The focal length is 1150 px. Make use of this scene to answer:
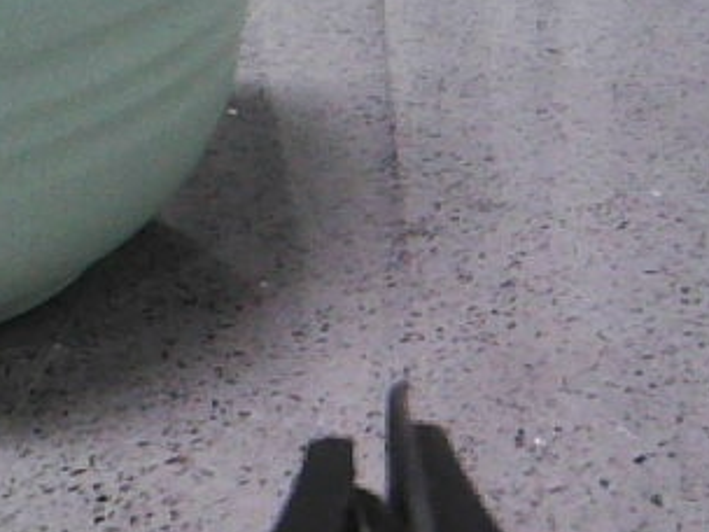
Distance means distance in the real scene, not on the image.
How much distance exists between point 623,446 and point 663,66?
0.20 metres

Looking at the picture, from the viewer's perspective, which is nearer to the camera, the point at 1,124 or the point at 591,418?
the point at 1,124

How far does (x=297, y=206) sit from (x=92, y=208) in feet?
0.29

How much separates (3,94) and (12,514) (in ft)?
0.27

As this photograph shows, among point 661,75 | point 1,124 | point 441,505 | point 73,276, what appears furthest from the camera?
point 661,75

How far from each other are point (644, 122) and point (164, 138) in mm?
167

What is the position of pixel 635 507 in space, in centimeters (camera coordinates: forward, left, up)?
(21.5, -5.2, -4.4)

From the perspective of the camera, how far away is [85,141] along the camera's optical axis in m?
0.23

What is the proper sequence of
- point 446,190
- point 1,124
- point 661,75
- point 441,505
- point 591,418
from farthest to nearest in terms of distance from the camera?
point 661,75 > point 446,190 > point 591,418 > point 1,124 > point 441,505

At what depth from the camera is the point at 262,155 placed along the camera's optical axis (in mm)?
361

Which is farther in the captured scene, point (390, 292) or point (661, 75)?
point (661, 75)

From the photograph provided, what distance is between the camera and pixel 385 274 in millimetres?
293

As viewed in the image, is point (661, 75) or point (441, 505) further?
point (661, 75)

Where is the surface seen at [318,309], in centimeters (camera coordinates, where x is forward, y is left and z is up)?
(28.2, 0.9, -1.1)

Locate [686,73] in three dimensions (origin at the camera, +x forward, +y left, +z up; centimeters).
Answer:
(38.4, -11.2, 6.5)

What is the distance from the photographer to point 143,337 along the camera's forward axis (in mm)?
278

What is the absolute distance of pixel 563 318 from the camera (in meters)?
0.27

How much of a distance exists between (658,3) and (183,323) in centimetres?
25.6

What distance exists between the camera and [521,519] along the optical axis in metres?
0.21

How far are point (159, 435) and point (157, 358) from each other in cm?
2.8

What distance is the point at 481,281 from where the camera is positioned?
0.28m

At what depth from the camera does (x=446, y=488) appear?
10.0cm

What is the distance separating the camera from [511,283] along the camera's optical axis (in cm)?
28.4
